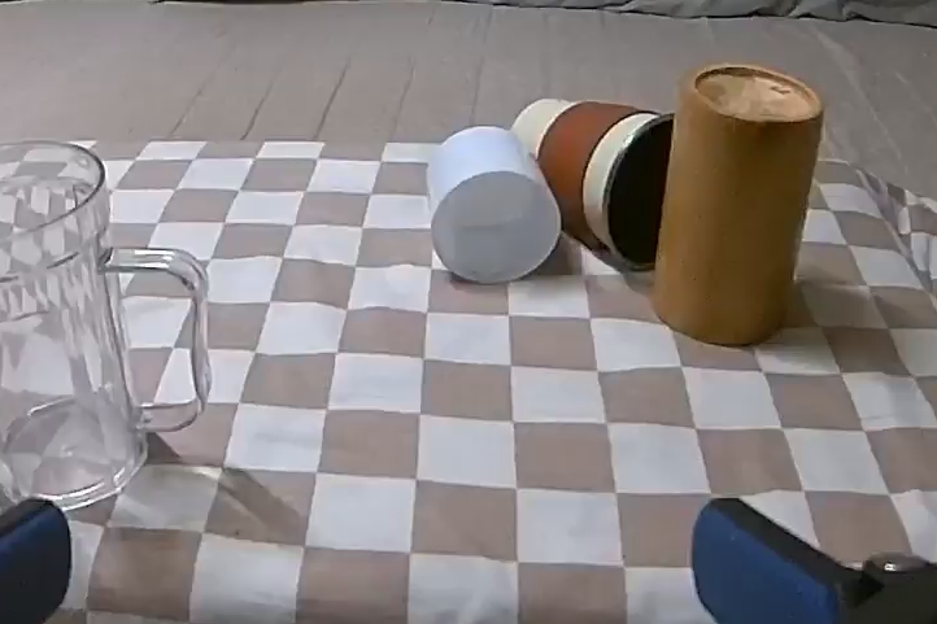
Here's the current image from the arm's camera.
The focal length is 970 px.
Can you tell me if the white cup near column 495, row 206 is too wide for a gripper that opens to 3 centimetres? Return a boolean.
True
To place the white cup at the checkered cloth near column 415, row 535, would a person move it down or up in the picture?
Down
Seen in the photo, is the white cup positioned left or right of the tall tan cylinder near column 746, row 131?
Left
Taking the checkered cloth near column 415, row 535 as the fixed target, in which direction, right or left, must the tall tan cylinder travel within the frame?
Left
